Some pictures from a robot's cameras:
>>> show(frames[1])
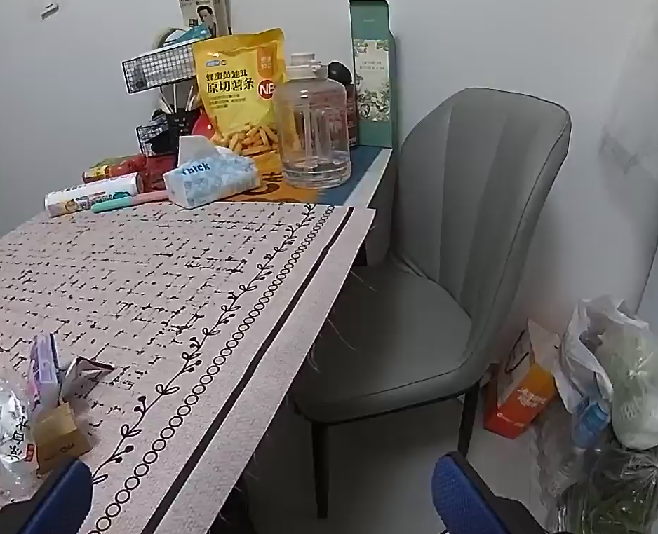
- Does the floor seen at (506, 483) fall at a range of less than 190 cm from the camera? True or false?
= true
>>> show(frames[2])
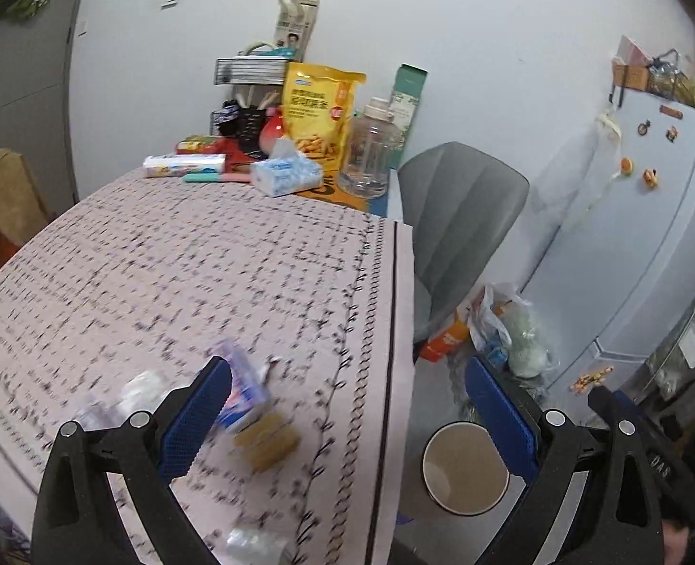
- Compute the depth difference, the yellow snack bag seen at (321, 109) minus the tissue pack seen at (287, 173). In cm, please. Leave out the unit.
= 8.7
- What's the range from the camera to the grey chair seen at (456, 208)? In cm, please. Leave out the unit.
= 85.6
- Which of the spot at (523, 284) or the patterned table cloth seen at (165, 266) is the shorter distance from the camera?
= patterned table cloth seen at (165, 266)
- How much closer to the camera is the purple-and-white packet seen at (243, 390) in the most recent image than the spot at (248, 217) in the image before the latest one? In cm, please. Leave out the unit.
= 40.3
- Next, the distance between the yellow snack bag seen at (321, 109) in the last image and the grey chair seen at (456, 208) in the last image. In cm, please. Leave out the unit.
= 50.3
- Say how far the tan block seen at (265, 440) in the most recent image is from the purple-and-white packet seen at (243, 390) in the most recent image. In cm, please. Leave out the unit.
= 4.4
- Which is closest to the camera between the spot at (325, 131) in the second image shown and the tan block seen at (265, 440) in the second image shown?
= tan block seen at (265, 440) in the second image shown
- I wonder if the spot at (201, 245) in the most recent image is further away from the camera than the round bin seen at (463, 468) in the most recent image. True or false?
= false
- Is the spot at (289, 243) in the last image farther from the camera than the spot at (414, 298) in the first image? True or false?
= false
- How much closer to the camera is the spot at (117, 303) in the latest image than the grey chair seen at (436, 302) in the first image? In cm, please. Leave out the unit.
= 66.2
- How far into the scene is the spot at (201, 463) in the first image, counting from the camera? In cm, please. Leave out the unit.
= 25.2
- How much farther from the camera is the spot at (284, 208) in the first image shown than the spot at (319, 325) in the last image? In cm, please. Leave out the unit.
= 30.0
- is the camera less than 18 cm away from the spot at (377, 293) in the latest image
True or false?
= false
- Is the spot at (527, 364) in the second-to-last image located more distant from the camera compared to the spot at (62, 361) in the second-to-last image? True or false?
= true
